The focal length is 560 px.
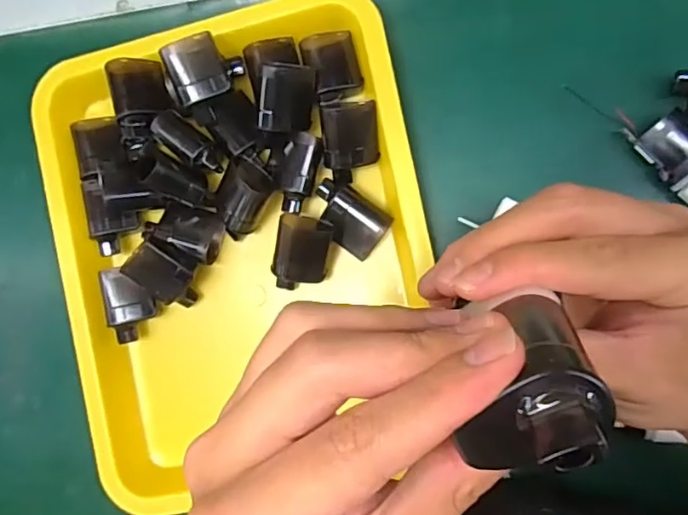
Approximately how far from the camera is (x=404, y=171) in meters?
0.36

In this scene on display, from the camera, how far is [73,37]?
427mm

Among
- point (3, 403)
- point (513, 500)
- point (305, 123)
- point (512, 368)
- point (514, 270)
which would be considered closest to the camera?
point (512, 368)

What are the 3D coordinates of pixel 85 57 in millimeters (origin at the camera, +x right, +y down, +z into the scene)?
(-189, -146, 407)

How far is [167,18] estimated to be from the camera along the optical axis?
42.1 centimetres

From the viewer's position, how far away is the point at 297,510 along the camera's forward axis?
132 millimetres

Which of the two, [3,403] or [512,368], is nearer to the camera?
[512,368]

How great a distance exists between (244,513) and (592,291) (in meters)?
0.12

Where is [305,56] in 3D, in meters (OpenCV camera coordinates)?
(-0.027, -0.139, 0.383)

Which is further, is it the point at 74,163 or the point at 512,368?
the point at 74,163

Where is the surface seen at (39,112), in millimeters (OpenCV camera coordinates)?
(-222, -106, 409)

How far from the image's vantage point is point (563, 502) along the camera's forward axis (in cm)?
33.6

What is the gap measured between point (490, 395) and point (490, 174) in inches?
11.32

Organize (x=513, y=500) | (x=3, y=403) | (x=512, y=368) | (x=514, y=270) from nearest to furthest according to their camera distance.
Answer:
(x=512, y=368)
(x=514, y=270)
(x=513, y=500)
(x=3, y=403)

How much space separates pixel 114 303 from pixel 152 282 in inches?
1.24

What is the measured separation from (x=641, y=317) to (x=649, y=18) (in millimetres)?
285

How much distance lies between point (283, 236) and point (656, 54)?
0.28 m

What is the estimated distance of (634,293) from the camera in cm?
16.7

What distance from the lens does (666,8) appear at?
369 millimetres

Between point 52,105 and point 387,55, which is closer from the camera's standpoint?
point 387,55

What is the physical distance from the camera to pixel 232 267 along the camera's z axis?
1.364 ft

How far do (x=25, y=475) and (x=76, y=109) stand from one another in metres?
0.30

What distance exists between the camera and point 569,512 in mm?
328
